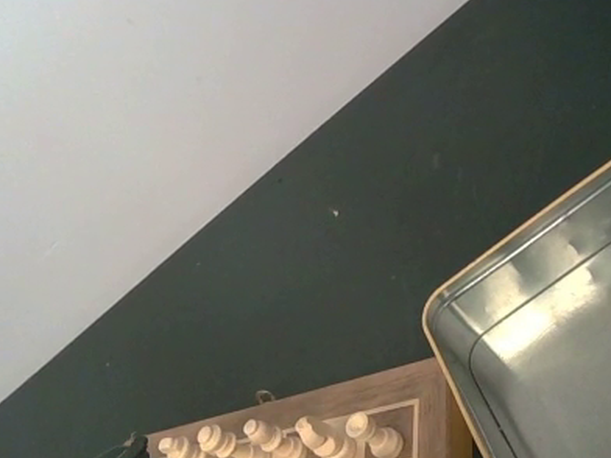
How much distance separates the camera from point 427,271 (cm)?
It's roughly 41.0 centimeters from the lens.

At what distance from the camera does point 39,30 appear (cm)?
Point 39,30 sits about 57.2 centimeters away.

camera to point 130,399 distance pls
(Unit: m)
It's 0.565 meters away.

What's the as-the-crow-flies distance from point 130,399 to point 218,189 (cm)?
roughly 24.2 centimeters

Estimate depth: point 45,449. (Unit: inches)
24.4 inches from the camera.

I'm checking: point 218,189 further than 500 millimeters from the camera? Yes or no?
yes

